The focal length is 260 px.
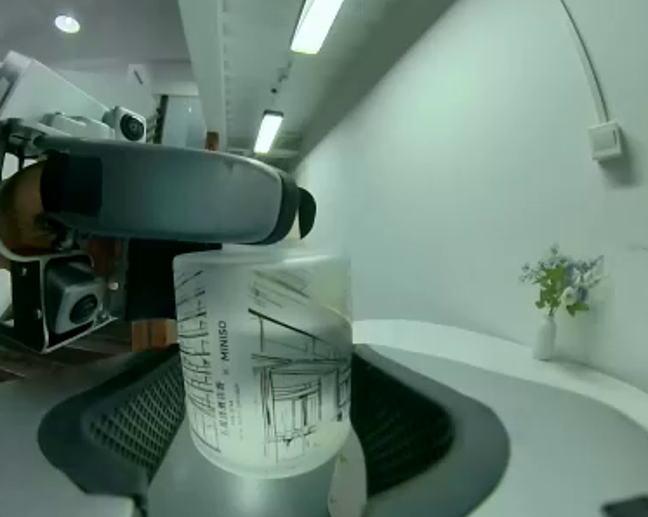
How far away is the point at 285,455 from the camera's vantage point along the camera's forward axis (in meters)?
0.092

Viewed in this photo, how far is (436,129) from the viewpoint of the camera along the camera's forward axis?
1.224 meters

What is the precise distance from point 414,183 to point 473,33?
2.601 ft

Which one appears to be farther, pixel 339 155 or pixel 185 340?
pixel 339 155

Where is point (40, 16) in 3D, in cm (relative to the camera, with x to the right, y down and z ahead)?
(-320.5, -286.9, 109.8)

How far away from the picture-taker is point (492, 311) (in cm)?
99.7

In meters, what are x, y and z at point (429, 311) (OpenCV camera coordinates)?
(0.535, 0.269, 1.346)

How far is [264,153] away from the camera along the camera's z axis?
377.7 cm

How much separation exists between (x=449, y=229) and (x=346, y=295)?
4.144 ft

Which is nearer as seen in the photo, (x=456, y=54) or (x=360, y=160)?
(x=456, y=54)

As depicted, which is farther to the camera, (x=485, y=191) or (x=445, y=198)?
(x=445, y=198)

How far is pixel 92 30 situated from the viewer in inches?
63.26

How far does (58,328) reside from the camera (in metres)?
0.081

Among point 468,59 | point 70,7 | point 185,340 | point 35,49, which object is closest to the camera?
point 185,340

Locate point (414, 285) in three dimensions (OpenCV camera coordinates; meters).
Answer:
(0.493, 0.150, 1.469)

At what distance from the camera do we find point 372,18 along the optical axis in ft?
4.761

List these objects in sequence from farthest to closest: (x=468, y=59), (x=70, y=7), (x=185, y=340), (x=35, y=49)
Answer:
(x=35, y=49) → (x=70, y=7) → (x=468, y=59) → (x=185, y=340)

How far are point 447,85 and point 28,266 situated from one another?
1514 mm

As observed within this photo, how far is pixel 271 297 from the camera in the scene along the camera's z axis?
8.2 cm

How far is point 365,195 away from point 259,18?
1.572m

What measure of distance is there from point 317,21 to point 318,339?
1688 millimetres

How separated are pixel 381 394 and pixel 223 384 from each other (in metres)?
0.055

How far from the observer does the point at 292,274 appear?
84mm
